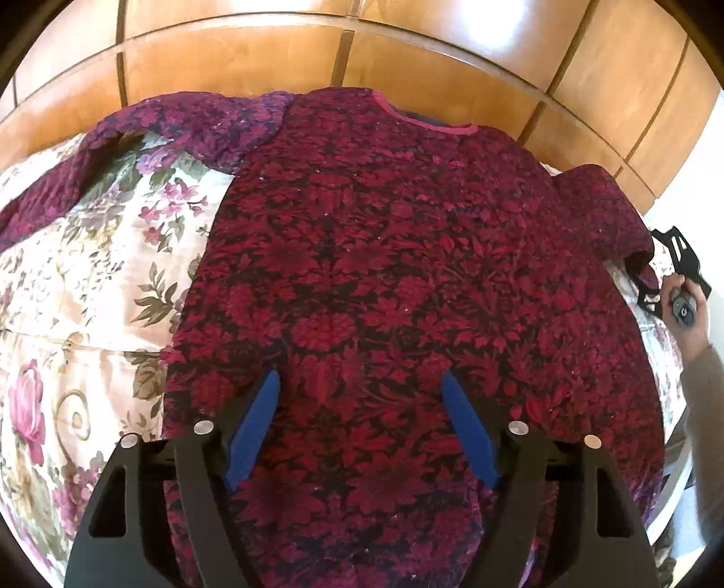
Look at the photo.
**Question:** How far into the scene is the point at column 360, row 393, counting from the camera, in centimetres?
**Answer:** 11.2 centimetres

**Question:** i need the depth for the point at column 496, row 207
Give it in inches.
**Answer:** 8.5 inches

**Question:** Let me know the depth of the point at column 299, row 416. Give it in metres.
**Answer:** 0.104 metres

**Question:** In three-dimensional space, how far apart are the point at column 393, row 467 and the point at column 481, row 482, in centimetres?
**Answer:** 4.2 centimetres

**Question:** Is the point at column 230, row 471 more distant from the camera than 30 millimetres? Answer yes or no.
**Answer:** Yes

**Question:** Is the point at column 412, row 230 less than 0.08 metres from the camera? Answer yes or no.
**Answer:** No

